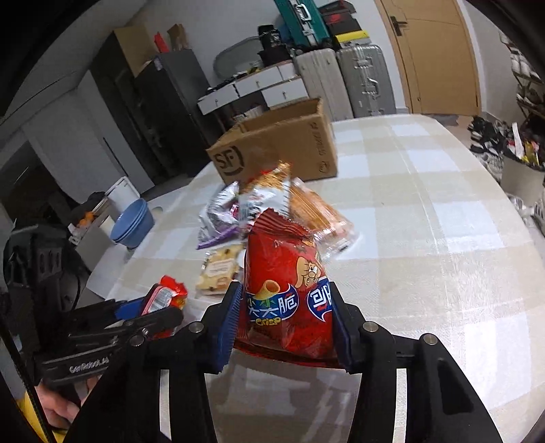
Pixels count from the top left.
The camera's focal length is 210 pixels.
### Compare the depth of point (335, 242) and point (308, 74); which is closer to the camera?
point (335, 242)

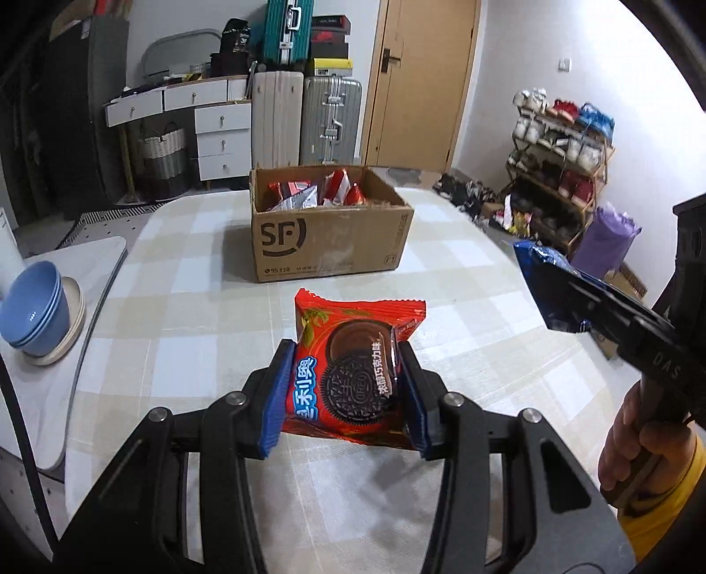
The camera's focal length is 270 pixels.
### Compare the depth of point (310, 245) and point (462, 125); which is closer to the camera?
point (310, 245)

